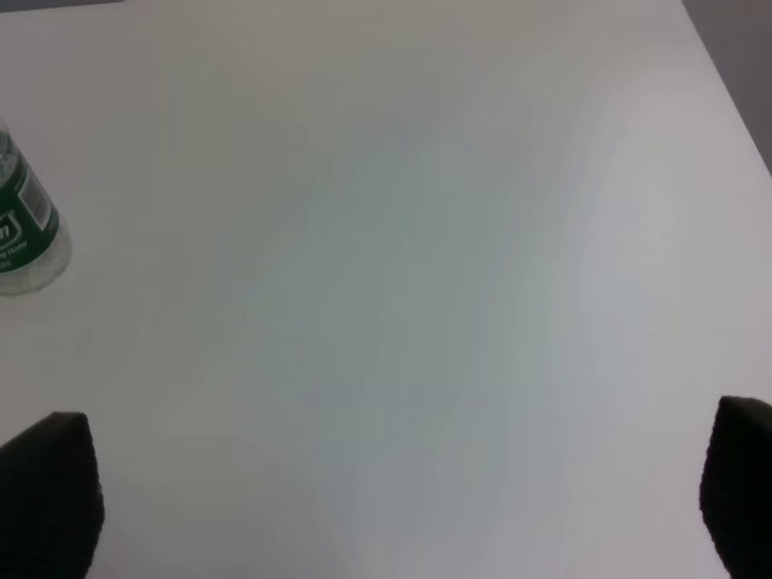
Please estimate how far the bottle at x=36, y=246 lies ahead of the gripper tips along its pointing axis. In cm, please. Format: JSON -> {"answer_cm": 28.5}
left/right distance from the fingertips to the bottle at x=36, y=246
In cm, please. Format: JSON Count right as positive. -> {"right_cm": -19.4}
